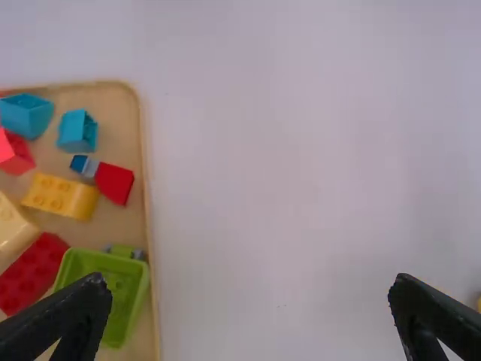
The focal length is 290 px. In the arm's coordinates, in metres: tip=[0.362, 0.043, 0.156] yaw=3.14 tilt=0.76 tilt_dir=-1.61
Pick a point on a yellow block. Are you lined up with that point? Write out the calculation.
Yellow block: pixel (55, 195)
Spot straight below the gripper: (242, 280)
Error right in the picture ~ -0.167 m
Error up in the picture ~ 0.074 m
Picture right, in the arm's axes = (cos(yaw), sin(yaw)) = (cos(3.14), sin(3.14)) = (-1.000, 0.002)
Picture up, in the arm's axes = (-sin(yaw), cos(yaw)) = (-0.002, -1.000)
Move = error right * picture right + error up * picture up = -0.167 * (-1.000, 0.002) + 0.074 * (-0.002, -1.000) = (0.167, -0.074) m
Goal = tip + move = (0.362, 0.043) + (0.167, -0.074) = (0.529, -0.031) m
Distance to move = sqrt(0.167**2 + (-0.074)**2) = 0.183 m
Lined up (within 0.02 m)? 0.183 >= 0.02, so no
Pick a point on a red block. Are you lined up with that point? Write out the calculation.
Red block: pixel (25, 281)
Spot straight below the gripper: (242, 280)
Error right in the picture ~ -0.183 m
Error up in the picture ~ 0.000 m
Picture right, in the arm's axes = (cos(yaw), sin(yaw)) = (cos(3.14), sin(3.14)) = (-1.000, 0.002)
Picture up, in the arm's axes = (-sin(yaw), cos(yaw)) = (-0.002, -1.000)
Move = error right * picture right + error up * picture up = -0.183 * (-1.000, 0.002) + 0.000 * (-0.002, -1.000) = (0.183, 0.000) m
Goal = tip + move = (0.362, 0.043) + (0.183, 0.000) = (0.545, 0.043) m
Distance to move = sqrt(0.183**2 + 0.000**2) = 0.183 m
Lined up (within 0.02 m)? 0.183 >= 0.02, so no
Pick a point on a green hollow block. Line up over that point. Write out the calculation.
Green hollow block: pixel (125, 274)
Spot straight below the gripper: (242, 280)
Error right in the picture ~ -0.099 m
Error up in the picture ~ 0.005 m
Picture right, in the arm's axes = (cos(yaw), sin(yaw)) = (cos(3.14), sin(3.14)) = (-1.000, 0.002)
Picture up, in the arm's axes = (-sin(yaw), cos(yaw)) = (-0.002, -1.000)
Move = error right * picture right + error up * picture up = -0.099 * (-1.000, 0.002) + 0.005 * (-0.002, -1.000) = (0.099, -0.005) m
Goal = tip + move = (0.362, 0.043) + (0.099, -0.005) = (0.461, 0.038) m
Distance to move = sqrt(0.099**2 + (-0.005)**2) = 0.099 m
Lined up to begin with (within 0.02 m)? 0.099 >= 0.02, so no
